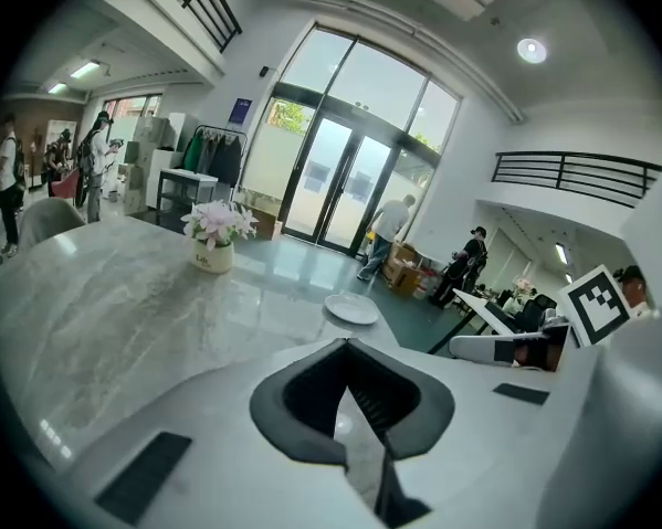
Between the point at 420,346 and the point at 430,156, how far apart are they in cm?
344.4

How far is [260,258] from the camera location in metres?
2.08

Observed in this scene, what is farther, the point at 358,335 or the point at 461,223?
the point at 461,223

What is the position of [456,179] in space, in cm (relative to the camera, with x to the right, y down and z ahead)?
(256.3, -174.8, 264.6)

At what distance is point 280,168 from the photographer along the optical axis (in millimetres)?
2684

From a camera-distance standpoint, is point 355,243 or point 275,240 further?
point 355,243

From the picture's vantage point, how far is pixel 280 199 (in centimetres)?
289.6

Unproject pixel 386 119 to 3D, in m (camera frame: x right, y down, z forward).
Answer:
(0.991, -2.715, 2.404)

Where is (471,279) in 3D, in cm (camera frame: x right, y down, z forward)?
(261.4, 31.3, 252.6)

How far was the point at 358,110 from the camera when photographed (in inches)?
91.33

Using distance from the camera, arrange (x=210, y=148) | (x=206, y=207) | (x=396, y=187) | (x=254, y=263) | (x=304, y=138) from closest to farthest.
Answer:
(x=206, y=207)
(x=254, y=263)
(x=210, y=148)
(x=304, y=138)
(x=396, y=187)

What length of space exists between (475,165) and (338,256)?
3.65 m

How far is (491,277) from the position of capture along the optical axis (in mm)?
3992

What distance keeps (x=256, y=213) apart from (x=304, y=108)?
6.821ft

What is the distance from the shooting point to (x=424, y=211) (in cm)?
289.8

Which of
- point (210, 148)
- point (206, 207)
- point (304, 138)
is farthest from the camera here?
point (304, 138)

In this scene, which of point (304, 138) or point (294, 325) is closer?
point (294, 325)

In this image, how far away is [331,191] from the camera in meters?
2.92

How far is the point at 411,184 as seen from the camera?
2.94 metres

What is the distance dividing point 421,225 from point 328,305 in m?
3.19

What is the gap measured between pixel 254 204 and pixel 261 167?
69.7 cm

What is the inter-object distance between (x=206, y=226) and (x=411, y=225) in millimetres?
3576

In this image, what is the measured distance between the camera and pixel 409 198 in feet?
8.35
